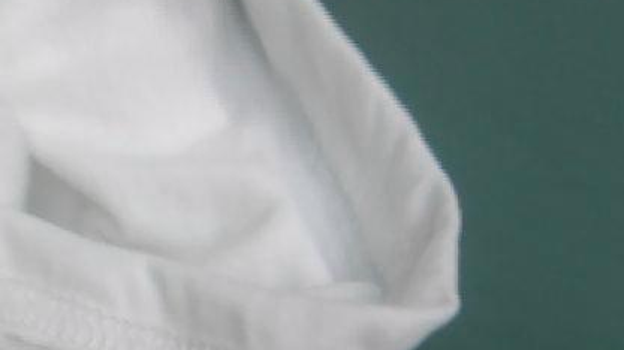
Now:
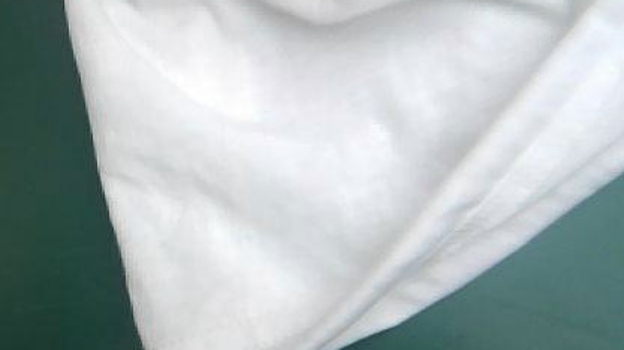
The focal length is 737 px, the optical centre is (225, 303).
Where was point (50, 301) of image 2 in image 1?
out of view
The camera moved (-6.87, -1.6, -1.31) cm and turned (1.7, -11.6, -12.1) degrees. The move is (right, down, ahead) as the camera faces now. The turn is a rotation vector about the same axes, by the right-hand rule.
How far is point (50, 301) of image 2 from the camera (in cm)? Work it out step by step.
Match in image 1: out of view, so can't triangulate
Depth ~ 21.1 cm
